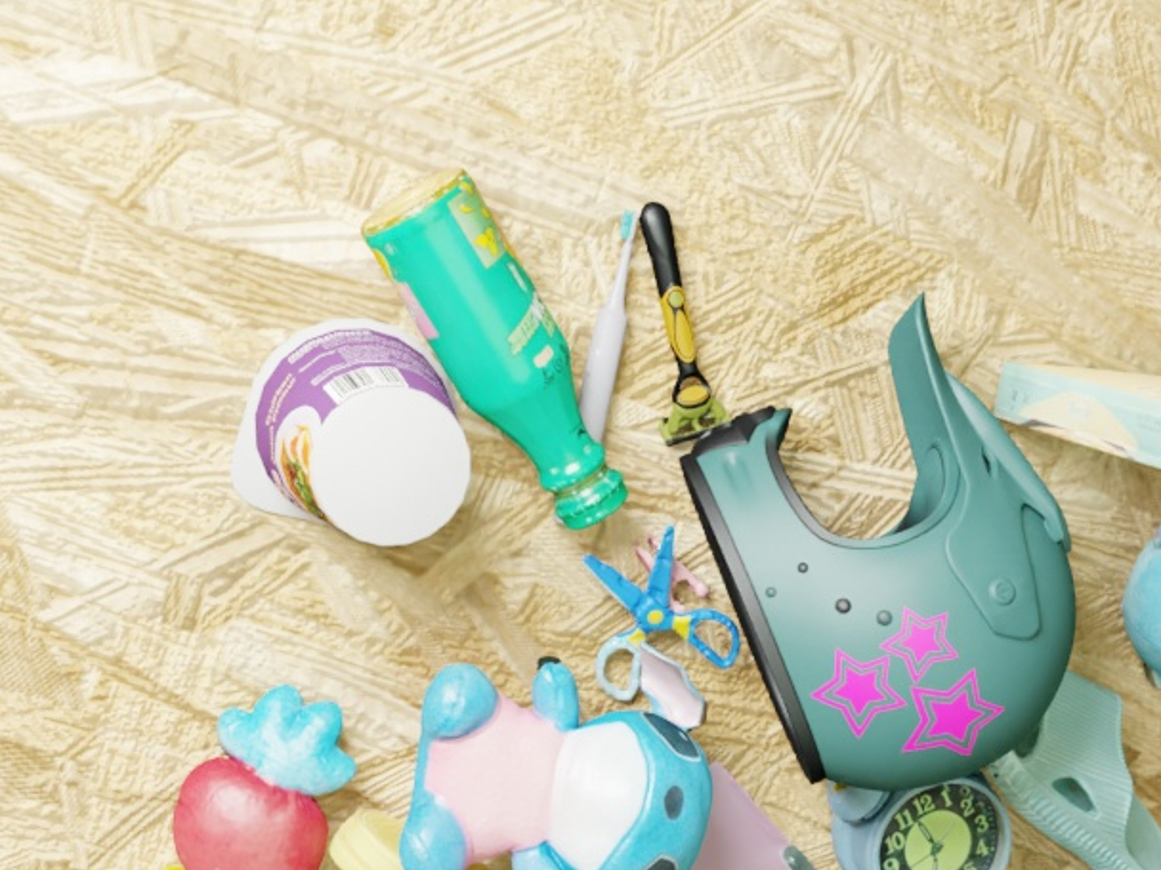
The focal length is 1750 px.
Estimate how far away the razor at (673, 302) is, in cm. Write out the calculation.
Opposite edges: (637, 216), (700, 436)
True span parallel to the image plane ≈ 13.6 cm
Span in pixels = √((700 − 637)² + (436 − 216)²) = 229 px
Depth = focal length × true span ÷ span in pixels = 1750 × 13.6 ÷ 229 = 103.9 cm
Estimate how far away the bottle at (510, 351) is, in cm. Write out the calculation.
Opposite edges: (406, 193), (604, 520)
True span parallel to the image plane ≈ 21.4 cm
Span in pixels = √((604 − 406)² + (520 − 193)²) = 382 px
Depth = focal length × true span ÷ span in pixels = 1750 × 21.4 ÷ 382 = 98.0 cm
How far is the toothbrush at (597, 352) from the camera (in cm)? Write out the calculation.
Opposite edges: (631, 211), (574, 528)
True span parallel to the image plane ≈ 19.0 cm
Span in pixels = √((631 − 574)² + (528 − 211)²) = 322 px
Depth = focal length × true span ÷ span in pixels = 1750 × 19.0 ÷ 322 = 103.3 cm
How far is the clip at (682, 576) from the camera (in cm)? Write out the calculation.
Opposite edges: (635, 543), (705, 606)
True span parallel to the image plane ≈ 5.9 cm
Span in pixels = √((705 − 635)² + (606 − 543)²) = 94 px
Depth = focal length × true span ÷ span in pixels = 1750 × 5.9 ÷ 94 = 109.8 cm
